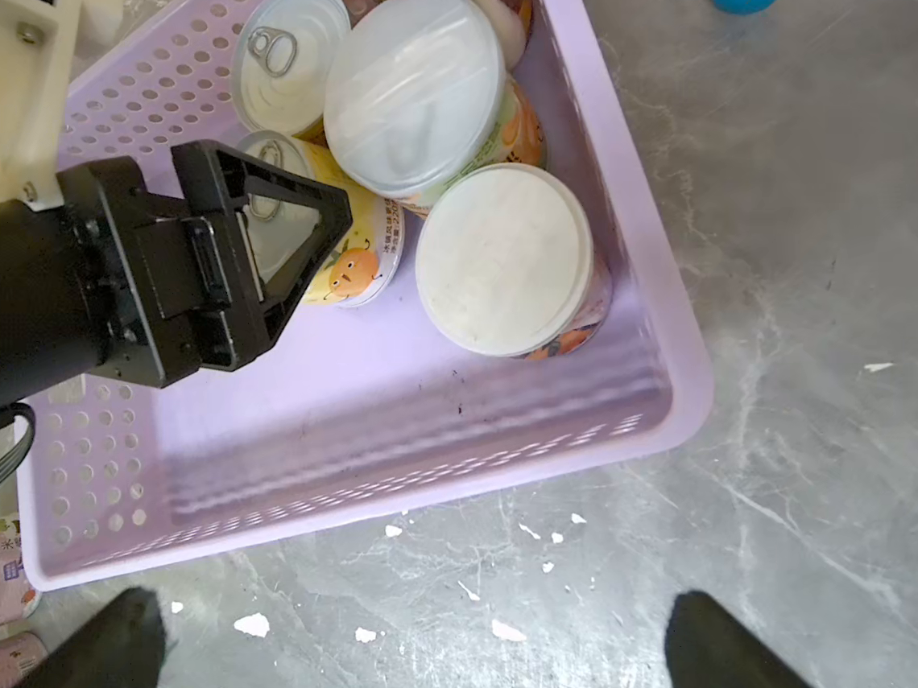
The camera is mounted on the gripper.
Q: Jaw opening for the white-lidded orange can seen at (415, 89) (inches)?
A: Close to 3 in.
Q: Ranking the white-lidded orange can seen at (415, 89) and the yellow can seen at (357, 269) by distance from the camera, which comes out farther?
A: The yellow can is farther.
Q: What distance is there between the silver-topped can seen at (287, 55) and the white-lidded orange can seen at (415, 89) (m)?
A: My estimate is 0.10 m.
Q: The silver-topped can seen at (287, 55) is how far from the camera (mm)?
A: The camera is 277 mm from the silver-topped can seen at (287, 55).
